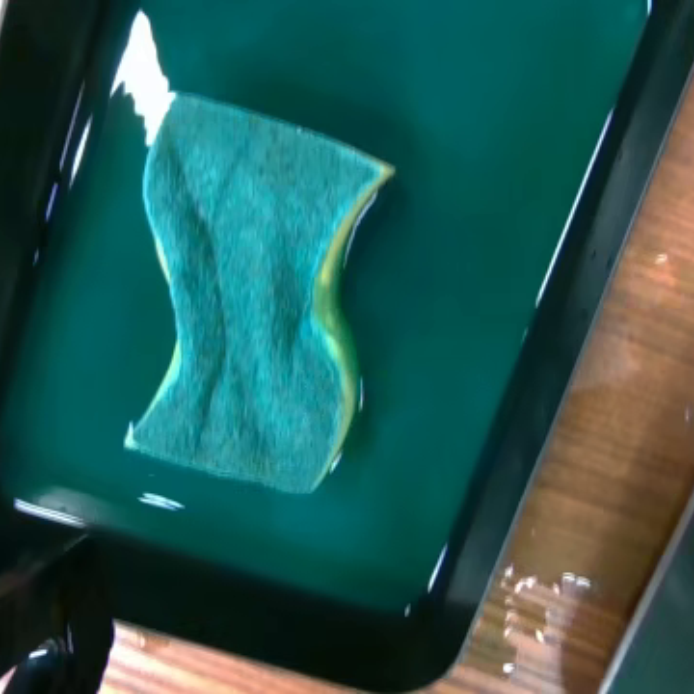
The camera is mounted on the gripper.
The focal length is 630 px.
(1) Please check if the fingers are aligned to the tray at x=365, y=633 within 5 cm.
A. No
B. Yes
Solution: A
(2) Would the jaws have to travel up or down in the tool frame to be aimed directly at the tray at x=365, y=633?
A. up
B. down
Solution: B
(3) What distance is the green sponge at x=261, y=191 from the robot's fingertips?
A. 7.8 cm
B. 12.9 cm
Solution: B
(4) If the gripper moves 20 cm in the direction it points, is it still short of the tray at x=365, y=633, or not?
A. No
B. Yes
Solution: A
